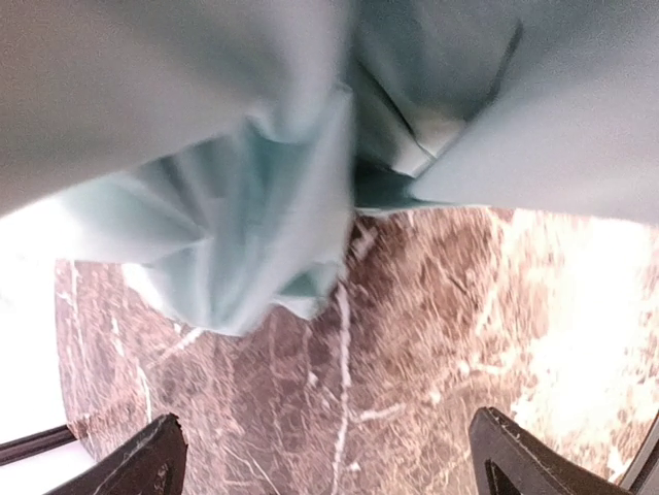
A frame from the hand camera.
What's the camera's distance to the spot at (326, 396) in centimeters? Format: JSON
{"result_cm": 22.2}
What's the camera's distance to the spot at (168, 387) in centimeters? Format: JSON
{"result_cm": 30.7}
What's the camera's distance to the spot at (320, 343) in centimeters? Format: JSON
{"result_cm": 22.3}
What's the camera's distance to the spot at (415, 378) in centimeters? Format: JSON
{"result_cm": 19.3}
